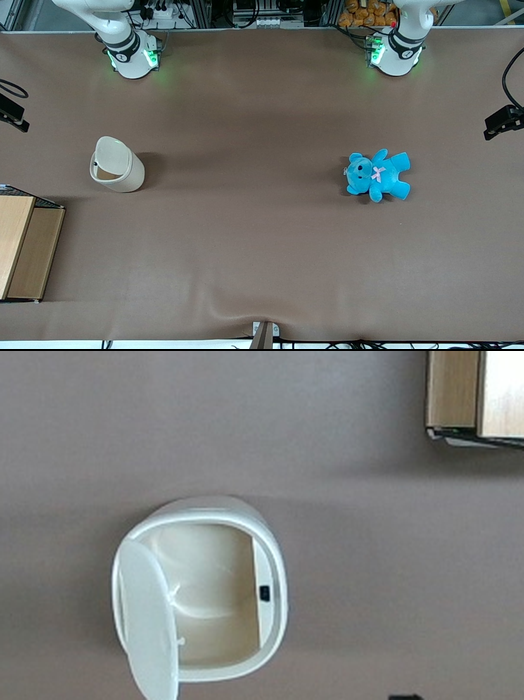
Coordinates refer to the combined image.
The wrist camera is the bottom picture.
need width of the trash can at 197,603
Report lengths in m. 0.141
